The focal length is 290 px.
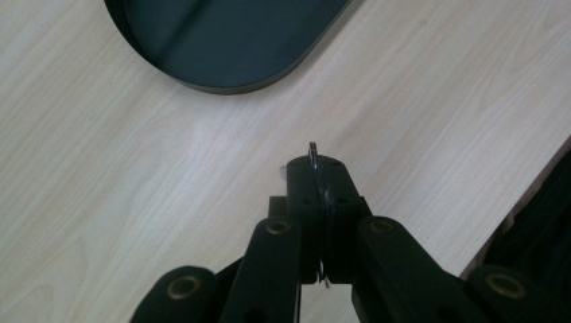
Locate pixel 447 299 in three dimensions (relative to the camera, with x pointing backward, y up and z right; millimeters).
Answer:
(-50, -24, 28)

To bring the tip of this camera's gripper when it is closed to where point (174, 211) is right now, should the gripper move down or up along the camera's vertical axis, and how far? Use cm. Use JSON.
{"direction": "down", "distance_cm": 3.1}

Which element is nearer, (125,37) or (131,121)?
(125,37)

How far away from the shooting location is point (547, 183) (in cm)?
29.3

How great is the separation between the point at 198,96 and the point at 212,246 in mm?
115

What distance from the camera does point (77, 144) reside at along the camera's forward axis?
216 mm

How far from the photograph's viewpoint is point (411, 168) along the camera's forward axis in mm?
230

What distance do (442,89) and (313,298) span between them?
0.194 m

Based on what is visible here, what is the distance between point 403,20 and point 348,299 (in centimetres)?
22.3

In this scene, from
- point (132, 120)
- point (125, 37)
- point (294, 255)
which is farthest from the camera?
point (132, 120)

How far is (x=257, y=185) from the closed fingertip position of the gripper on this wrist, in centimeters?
11.5

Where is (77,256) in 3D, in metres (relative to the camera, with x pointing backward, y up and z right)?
(-0.220, -0.072, -0.158)

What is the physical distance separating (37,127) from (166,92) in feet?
0.323

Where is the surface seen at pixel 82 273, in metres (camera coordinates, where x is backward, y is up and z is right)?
(-0.221, -0.086, -0.155)

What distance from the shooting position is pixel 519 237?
0.291 meters

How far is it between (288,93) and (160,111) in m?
0.097

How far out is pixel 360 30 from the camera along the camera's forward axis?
0.223 m

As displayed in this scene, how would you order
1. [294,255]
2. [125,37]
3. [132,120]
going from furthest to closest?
[132,120] > [125,37] > [294,255]

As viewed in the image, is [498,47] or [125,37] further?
[498,47]

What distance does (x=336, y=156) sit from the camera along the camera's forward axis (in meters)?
0.226

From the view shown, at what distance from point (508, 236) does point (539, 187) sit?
0.059m

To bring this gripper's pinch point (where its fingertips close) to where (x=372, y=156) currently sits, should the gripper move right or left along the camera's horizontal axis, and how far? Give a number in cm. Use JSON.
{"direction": "right", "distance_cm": 5.8}

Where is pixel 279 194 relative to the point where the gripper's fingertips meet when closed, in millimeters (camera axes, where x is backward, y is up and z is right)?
(-111, -18, -14)

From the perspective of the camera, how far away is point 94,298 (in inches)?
8.75

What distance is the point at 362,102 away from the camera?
22.5 cm

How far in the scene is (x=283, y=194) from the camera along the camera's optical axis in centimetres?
22.5
